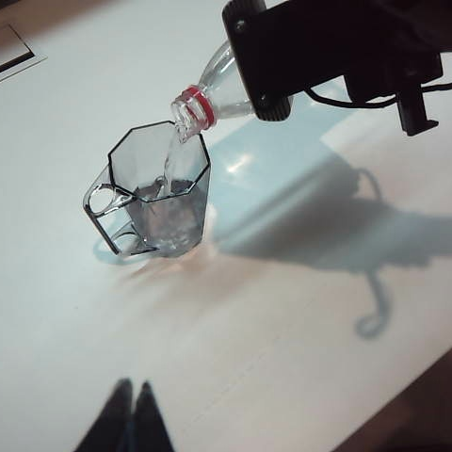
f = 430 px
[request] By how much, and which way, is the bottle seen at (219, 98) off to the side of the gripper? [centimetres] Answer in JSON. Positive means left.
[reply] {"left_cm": -3.6}
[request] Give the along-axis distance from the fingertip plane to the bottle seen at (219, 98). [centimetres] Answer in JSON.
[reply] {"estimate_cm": 23.0}
